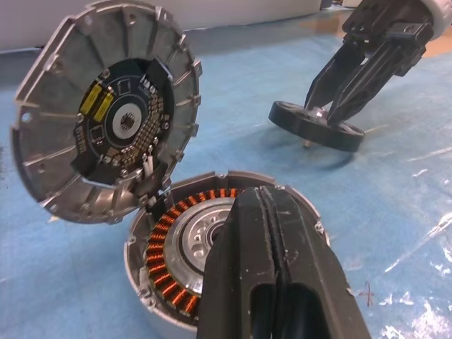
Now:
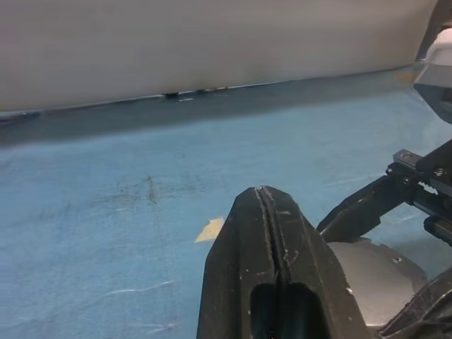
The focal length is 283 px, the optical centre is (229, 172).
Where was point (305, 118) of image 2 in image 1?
[207, 67]
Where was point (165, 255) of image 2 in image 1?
[3, 245]
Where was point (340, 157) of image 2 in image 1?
[240, 104]
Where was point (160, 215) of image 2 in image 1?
[6, 193]
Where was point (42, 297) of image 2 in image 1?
out of view
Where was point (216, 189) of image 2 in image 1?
hidden
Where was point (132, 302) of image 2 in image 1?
out of view
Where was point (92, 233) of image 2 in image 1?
out of view
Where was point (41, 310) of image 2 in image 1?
out of view
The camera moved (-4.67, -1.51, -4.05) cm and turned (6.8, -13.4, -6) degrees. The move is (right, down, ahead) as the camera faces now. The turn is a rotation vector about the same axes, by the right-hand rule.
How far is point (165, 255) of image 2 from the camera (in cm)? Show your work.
Same point in image 1: (3, 245)
Lens distortion: too large to triangulate
Estimated depth ≈ 22.8 cm
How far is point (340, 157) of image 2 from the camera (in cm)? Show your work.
Same point in image 1: (240, 104)
Lens distortion: small
With the camera's turn undone = (240, 104) rotated by (-6.8, 13.4, 6) degrees = (313, 142)
Shift in x = 313 − 340 = -27 px
Pixels from centre = 313 − 229 = 84 px
Depth = (focal length × move right − pixels from centre × move ahead) ÷ shift = (283 × (-4.67) − 84 × (-4.05)) ÷ (-27) = (-1321.61 − (-340.2)) ÷ (-27) = -981.41 ÷ (-27) = 36.3 cm
